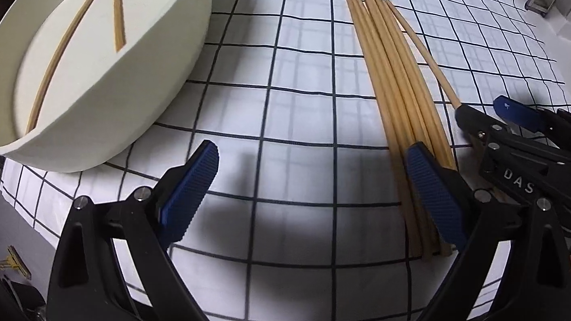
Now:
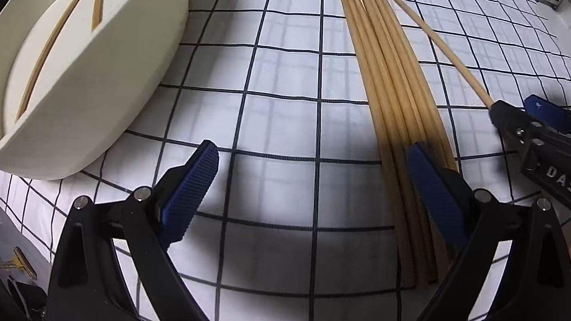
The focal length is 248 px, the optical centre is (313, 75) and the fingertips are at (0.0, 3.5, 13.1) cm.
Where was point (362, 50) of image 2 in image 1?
[369, 52]
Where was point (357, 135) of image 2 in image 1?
[368, 125]
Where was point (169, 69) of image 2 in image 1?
[195, 66]
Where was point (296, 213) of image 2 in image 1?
[318, 192]
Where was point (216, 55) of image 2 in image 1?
[239, 54]
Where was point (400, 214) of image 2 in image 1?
[406, 193]
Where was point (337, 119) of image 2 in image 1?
[349, 111]
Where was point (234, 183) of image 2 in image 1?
[262, 167]
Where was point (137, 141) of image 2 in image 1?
[166, 132]
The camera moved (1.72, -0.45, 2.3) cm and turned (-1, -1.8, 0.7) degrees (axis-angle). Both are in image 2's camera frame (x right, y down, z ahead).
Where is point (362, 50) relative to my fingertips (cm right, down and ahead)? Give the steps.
Match in image 1: (369, 52)
Lens distortion: small
Corrected for the turn = (369, 52) rotated by (1, 1.8, -0.7) degrees = (377, 47)
Disparity in x = 377 - 362 = 15 px
Pixels from centre = 377 - 313 = 64 px
Depth = (focal length * move right - pixels from centre * move ahead) / disparity = (248 * 1.72 - 64 * 2.3) / 15 = (426.56 - 147.2) / 15 = 279.36 / 15 = 18.6 cm
Right of the camera = (x - centre x) * depth / focal length = (362 - 313) * 18.6 / 248 = 3.7 cm
Down from the camera = (y - centre y) * depth / focal length = (50 - 75) * 18.6 / 248 = -1.9 cm
From the fingertips = (right, down, depth) - fingertips = (3.7, -1.9, 18.6) - (0.0, 3.5, 13.1) = (3.7, -5.4, 5.5) cm
Would closing now pinch that exact spot? no
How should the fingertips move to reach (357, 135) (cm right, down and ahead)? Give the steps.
Match in image 1: (368, 125)
Lens distortion: small
Corrected for the turn = (368, 125) rotated by (1, 1.8, -0.7) degrees = (377, 120)
Disparity in x = 377 - 357 = 20 px
Pixels from centre = 377 - 313 = 64 px
Depth = (focal length * move right - pixels from centre * move ahead) / disparity = (248 * 1.72 - 64 * 2.3) / 20 = (426.56 - 147.2) / 20 = 279.36 / 20 = 14.0 cm
Right of the camera ≈ 2.6 cm
Down from the camera ≈ 3.5 cm
From the fingertips = (right, down, depth) - fingertips = (2.6, 3.5, 14.0) - (0.0, 3.5, 13.1) = (2.6, 0.0, 0.9) cm
Would closing now pinch that exact spot? maybe
